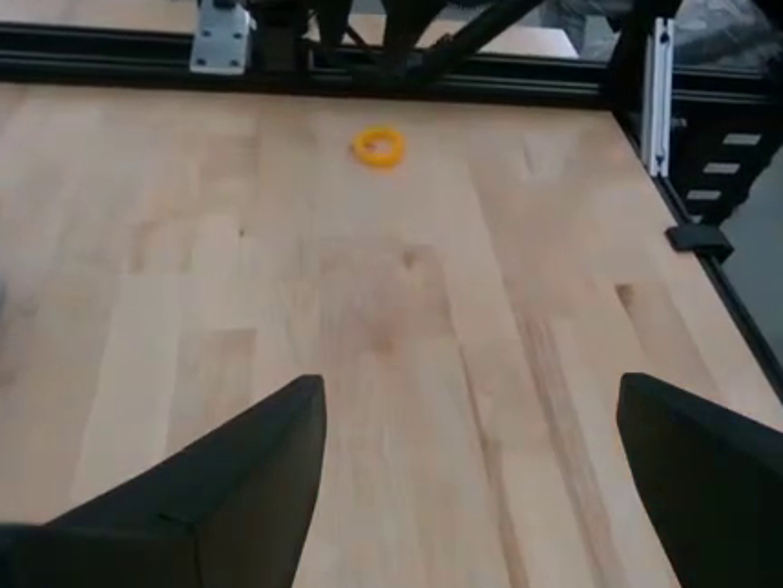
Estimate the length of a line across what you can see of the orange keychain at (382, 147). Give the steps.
Physical size ≈ 4.5 cm
Edge pixels: (353, 147), (402, 147)
Size in pixels = 402 - 353 = 49 px
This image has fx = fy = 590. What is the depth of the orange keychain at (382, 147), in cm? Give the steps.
Distance = focal length * physical size / size in pixels = 590 * 4.5 / 49 = 54.2 cm
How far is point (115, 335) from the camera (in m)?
0.38
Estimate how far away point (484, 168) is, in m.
0.55
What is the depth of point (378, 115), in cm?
57.7
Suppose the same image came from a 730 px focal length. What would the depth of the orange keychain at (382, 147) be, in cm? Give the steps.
Distance = focal length * physical size / size in pixels = 730 * 4.5 / 49 = 67.0 cm
